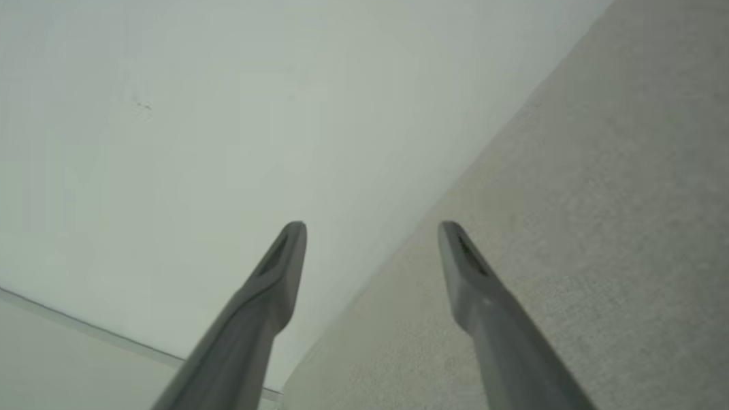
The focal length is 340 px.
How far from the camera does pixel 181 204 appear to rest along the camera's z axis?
29.48 inches

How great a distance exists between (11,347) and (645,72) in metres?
1.32

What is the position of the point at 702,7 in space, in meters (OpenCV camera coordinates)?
(0.236, -0.138, 0.216)

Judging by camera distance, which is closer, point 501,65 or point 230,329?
point 230,329

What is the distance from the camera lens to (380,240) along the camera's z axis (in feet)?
2.48

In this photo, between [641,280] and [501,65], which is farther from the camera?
[501,65]

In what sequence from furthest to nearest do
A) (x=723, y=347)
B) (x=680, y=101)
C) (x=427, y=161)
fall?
(x=427, y=161) > (x=680, y=101) > (x=723, y=347)

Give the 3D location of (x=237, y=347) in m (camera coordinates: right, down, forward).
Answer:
(-0.027, 0.030, 0.069)

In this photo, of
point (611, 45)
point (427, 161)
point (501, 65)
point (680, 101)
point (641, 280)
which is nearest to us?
point (641, 280)

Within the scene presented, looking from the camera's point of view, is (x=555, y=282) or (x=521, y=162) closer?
(x=555, y=282)

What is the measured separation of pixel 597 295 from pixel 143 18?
0.72 meters

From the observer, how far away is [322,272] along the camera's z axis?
2.713 feet

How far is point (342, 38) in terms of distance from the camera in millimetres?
541

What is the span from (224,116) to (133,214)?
37.0cm

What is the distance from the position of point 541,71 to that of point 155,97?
2.254ft

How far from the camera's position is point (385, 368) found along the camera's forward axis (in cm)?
35.3

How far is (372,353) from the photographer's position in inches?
15.61

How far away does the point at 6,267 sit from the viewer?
2.946 ft

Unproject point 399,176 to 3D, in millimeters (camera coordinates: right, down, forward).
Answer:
(71, -57, 666)

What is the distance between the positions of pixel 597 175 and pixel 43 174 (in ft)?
3.36

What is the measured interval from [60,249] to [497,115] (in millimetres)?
1113

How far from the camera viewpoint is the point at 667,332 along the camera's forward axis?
0.15 meters

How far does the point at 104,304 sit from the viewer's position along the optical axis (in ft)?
3.19
